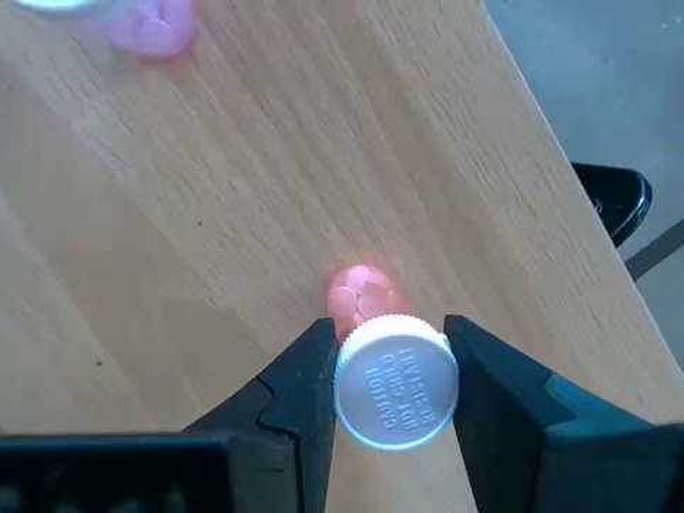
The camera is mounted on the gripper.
| estimated 3D distance, the white-capped pink bottle at (x=395, y=384) to the point at (x=562, y=123) (metres) | 1.25 |
| the white-capped pink bottle at (x=395, y=384) depth (from camera) (metres) | 0.09 |
| distance from camera to the point at (x=562, y=123) (metres) | 1.16 |
| depth reading for the point at (x=215, y=232) (metres) | 0.14 |
| measured depth of the point at (x=260, y=251) (metres) | 0.14 |
| farther one between the point at (x=208, y=418) and the point at (x=413, y=309) | point at (x=413, y=309) |
| larger camera distance the point at (x=674, y=140) or the point at (x=468, y=385) | point at (x=674, y=140) |
